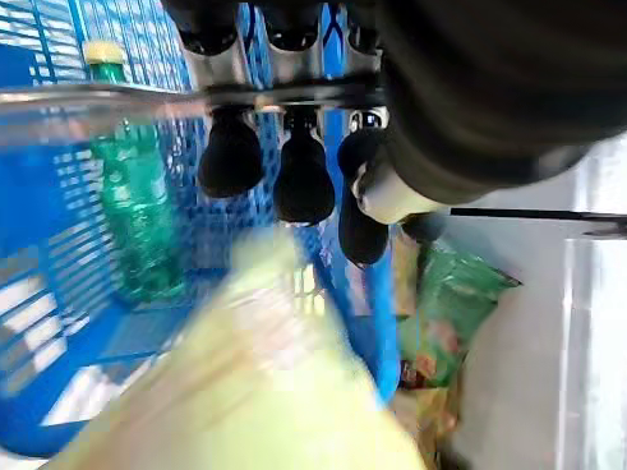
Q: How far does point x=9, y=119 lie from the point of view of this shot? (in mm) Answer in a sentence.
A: Its depth is about 148 millimeters.
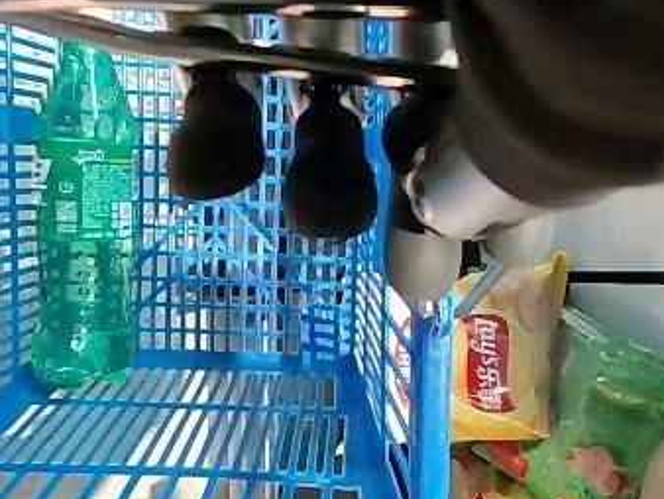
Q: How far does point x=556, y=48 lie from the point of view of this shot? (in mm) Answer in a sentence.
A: Its depth is about 60 millimeters.
